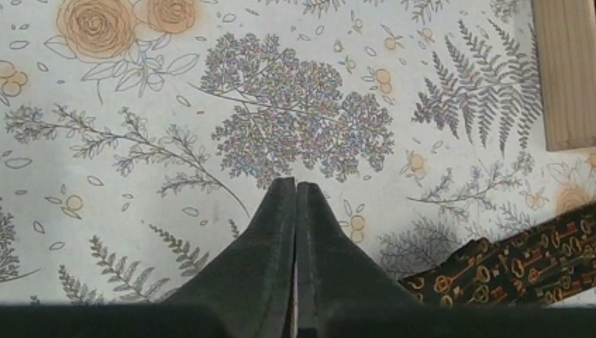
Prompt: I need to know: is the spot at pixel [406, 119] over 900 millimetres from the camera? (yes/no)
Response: No

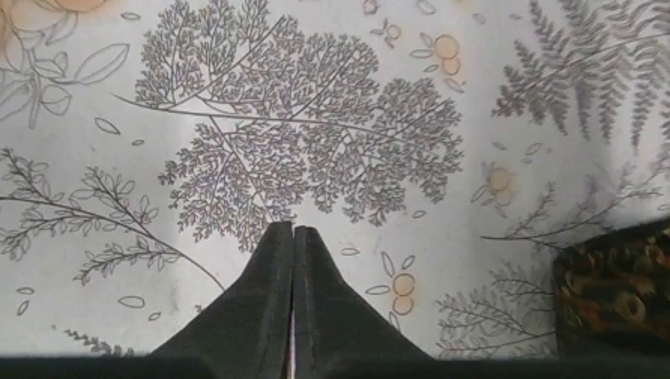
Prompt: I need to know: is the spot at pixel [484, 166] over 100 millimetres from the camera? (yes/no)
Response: Yes

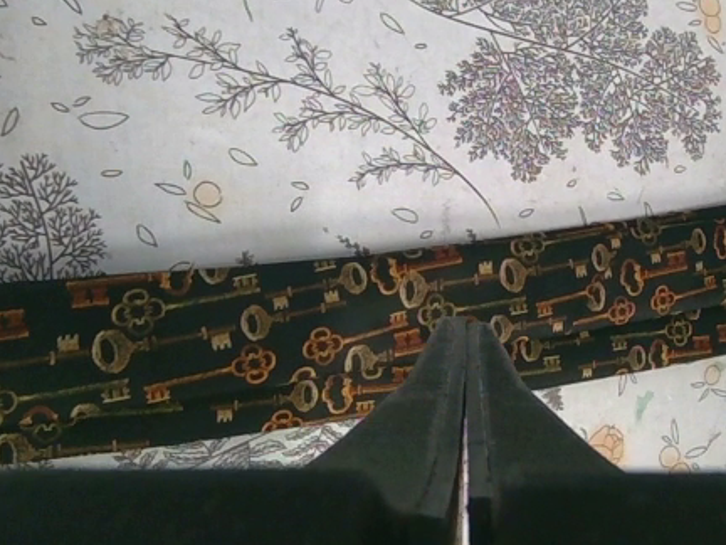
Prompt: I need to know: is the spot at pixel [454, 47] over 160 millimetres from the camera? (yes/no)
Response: Yes

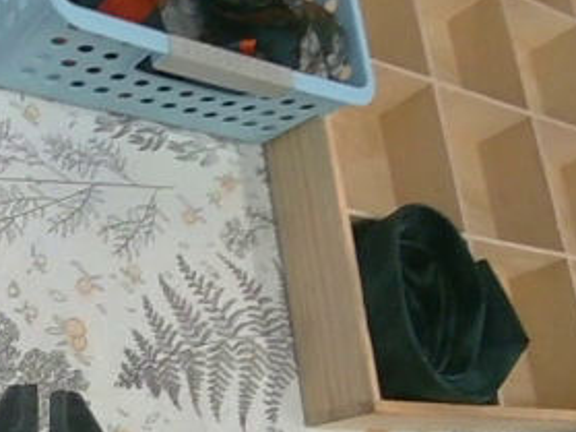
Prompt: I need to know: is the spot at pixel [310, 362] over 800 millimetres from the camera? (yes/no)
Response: No

